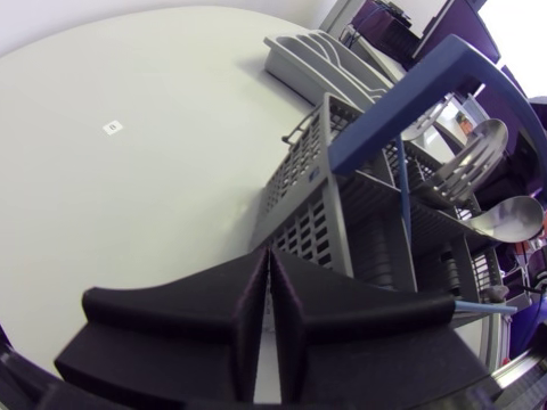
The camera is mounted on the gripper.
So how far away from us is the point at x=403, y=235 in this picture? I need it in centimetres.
About 15.0 cm.

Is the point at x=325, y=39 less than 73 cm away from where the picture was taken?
Yes

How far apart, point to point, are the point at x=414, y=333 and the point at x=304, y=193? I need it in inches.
Just about 4.3 in.

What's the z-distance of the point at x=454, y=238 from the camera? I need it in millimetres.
Around 197 mm.

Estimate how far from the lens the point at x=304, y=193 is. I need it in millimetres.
Approximately 145 mm.

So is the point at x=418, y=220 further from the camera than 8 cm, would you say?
Yes

